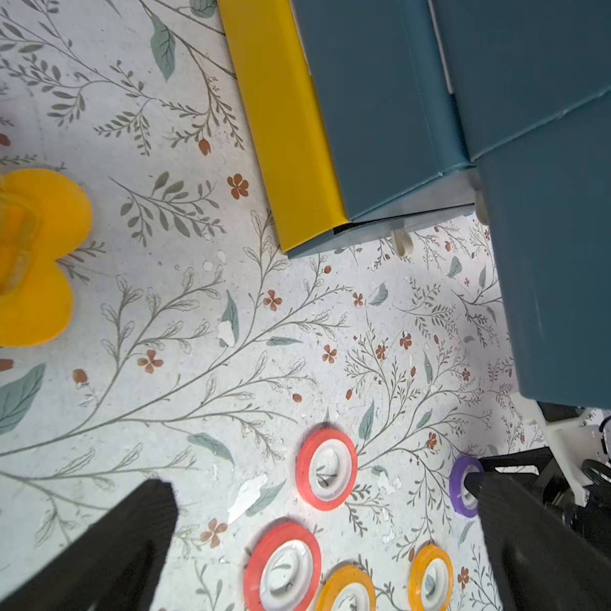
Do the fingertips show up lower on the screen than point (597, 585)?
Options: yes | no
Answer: no
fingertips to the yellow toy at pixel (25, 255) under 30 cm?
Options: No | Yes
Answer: Yes
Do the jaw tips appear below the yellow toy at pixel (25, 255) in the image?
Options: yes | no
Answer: yes
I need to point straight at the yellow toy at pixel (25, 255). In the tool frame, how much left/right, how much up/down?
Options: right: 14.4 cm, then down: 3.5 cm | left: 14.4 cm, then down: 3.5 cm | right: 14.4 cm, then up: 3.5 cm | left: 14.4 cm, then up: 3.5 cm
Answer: left: 14.4 cm, then up: 3.5 cm
